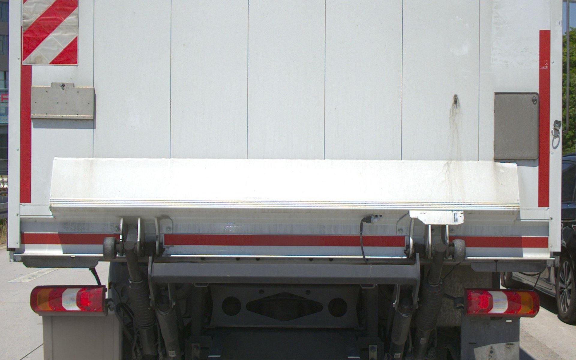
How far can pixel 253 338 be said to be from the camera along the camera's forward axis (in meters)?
5.33

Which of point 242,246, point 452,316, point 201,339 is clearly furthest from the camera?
point 452,316

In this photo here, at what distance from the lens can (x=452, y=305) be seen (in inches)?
229

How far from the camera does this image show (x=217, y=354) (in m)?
5.06

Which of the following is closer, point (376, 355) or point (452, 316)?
point (376, 355)

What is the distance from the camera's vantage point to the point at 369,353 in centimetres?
508

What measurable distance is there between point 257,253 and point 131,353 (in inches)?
39.4

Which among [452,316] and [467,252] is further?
[452,316]

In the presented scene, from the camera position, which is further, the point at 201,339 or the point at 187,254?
the point at 201,339

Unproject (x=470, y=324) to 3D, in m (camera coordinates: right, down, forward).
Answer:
(1.04, 0.82, 5.76)

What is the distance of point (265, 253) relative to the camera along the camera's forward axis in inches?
183

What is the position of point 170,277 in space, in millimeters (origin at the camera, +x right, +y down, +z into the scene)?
(-781, 680, 6941)

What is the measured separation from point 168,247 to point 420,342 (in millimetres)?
1418

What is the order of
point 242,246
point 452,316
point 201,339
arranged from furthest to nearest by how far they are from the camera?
point 452,316, point 201,339, point 242,246

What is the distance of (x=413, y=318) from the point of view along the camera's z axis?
694 centimetres

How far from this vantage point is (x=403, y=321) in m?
6.81

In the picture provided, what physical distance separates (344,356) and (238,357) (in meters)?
0.54

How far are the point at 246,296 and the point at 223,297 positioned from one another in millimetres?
117

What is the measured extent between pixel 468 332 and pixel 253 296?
4.39ft

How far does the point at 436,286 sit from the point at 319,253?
4.62ft

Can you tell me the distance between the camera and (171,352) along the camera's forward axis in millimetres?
4895

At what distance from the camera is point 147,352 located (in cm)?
501

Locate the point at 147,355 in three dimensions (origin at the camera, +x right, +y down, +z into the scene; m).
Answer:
(-0.68, 0.88, 5.05)
